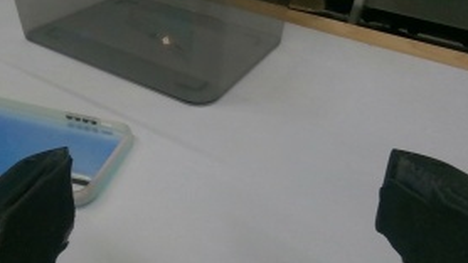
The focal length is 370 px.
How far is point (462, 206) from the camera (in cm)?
6.5
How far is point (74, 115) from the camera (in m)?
0.27
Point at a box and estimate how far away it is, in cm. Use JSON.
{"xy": [172, 26], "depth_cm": 25.7}
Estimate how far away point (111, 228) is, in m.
0.20
